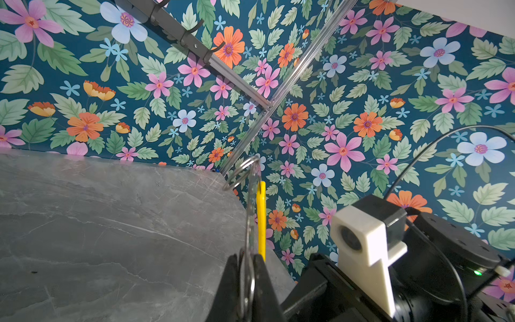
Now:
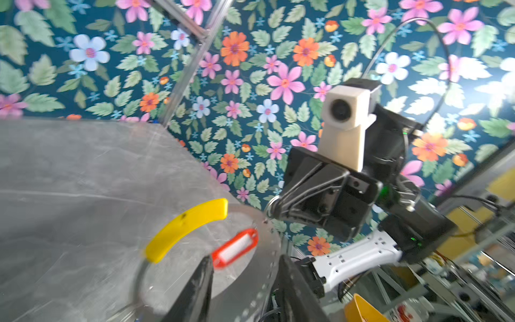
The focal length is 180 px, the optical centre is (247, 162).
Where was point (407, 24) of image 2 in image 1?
[497, 105]
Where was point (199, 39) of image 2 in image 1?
[264, 108]
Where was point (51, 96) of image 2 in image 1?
[153, 149]
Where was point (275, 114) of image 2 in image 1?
[330, 180]
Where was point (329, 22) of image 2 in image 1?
[395, 99]
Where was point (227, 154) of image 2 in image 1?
[276, 210]
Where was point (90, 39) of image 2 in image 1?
[187, 112]
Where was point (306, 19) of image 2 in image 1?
[369, 96]
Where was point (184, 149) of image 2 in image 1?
[237, 199]
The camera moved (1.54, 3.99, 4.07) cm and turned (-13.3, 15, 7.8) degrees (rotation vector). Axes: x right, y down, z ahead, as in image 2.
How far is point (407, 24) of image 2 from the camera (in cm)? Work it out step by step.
Same point in image 1: (497, 105)
Lens distortion: small, but non-square pixels can throw off triangulation
Depth ≈ 55.3 cm
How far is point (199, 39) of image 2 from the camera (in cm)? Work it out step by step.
Same point in image 1: (264, 108)
Lens distortion: small, but non-square pixels can throw off triangulation
Depth ≈ 72.1 cm
